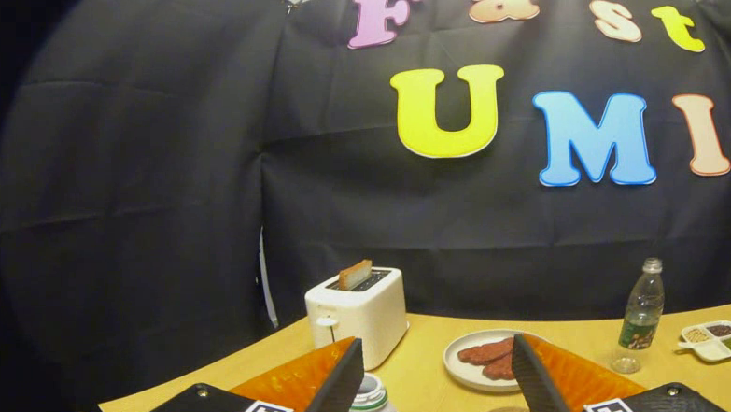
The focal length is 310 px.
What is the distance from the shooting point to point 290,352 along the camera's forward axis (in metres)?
0.559

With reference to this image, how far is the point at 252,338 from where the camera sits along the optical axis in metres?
0.902

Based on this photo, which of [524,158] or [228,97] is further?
[228,97]

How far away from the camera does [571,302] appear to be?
2.013 feet

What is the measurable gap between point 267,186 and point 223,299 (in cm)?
43.6

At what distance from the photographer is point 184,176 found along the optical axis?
763 millimetres

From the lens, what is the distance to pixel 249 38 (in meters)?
0.884

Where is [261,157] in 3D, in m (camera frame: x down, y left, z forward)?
(-0.189, 0.362, 1.003)

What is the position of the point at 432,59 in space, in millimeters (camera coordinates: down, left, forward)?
(-504, -171, 803)

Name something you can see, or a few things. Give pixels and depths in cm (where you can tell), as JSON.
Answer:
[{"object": "white toaster", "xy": [359, 315], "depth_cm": 45.2}, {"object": "white plate", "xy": [461, 371]}, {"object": "white divided dish", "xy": [717, 342]}, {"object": "clear bottle", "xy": [640, 312]}, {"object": "small clear cup", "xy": [625, 362]}]

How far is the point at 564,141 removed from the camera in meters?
0.643

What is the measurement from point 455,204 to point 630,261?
0.508 metres

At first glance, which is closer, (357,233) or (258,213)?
(357,233)

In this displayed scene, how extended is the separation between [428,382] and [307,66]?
3.549ft

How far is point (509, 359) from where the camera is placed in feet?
1.377

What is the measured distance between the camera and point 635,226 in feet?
1.805

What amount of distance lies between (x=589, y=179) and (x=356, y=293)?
63.2 cm

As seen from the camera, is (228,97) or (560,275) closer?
(560,275)
